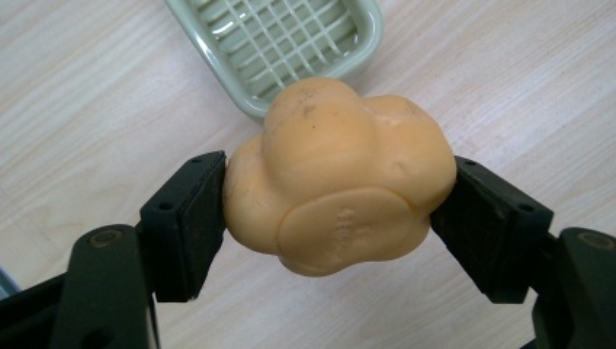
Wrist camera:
The estimated depth of pixel (561, 178) from the camera is 19.4 cm.
The 3D distance between pixel (448, 293) and the pale green soap dish at (368, 28) comes to 16.7 cm.
The pale green soap dish at (368, 28) has a depth from the camera of 15.4 cm.
A straight line from pixel (47, 106) to pixel (211, 121) would be 10.0 cm long.
The distance from the camera to pixel (448, 293) is 20.1 cm.
